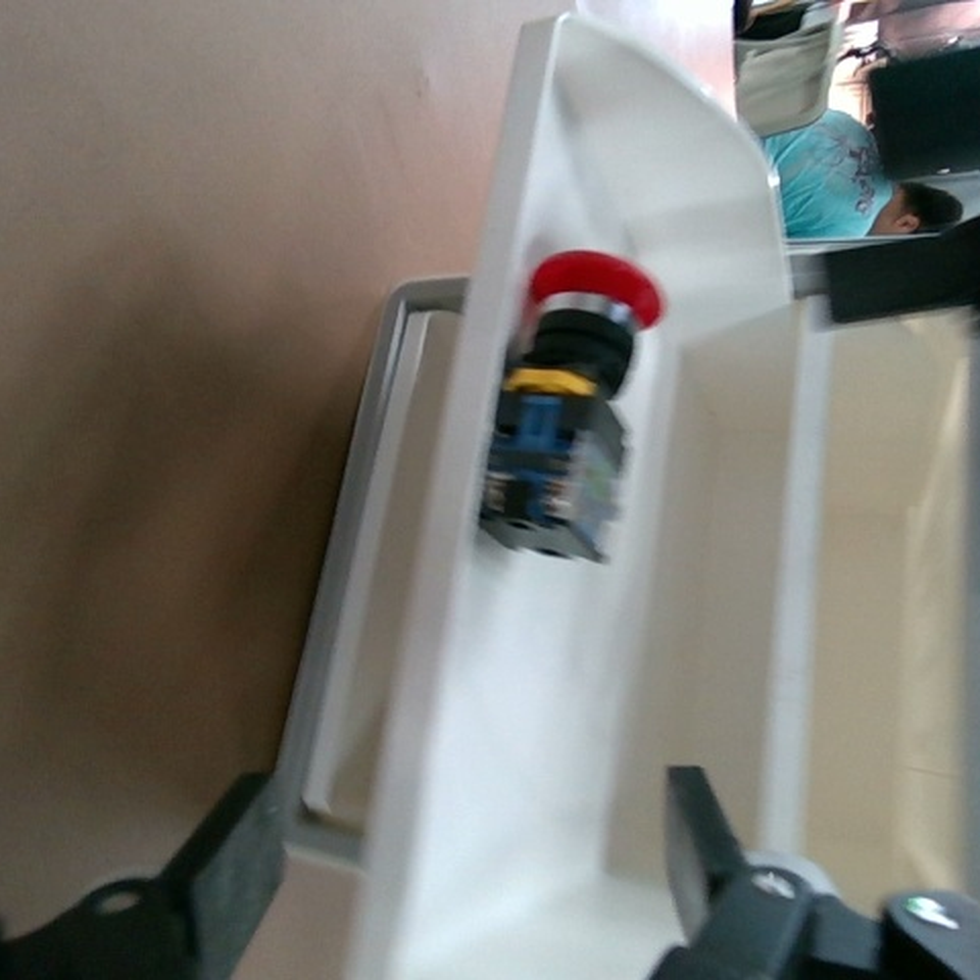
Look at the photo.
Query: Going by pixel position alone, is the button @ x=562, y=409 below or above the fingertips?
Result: above
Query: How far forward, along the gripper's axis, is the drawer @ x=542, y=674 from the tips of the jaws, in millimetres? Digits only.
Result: 110
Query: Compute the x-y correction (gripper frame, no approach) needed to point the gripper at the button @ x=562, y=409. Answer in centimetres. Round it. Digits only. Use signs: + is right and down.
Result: 2, -8
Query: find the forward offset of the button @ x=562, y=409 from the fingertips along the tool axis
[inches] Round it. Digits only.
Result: 2
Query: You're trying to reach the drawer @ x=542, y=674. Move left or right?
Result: right
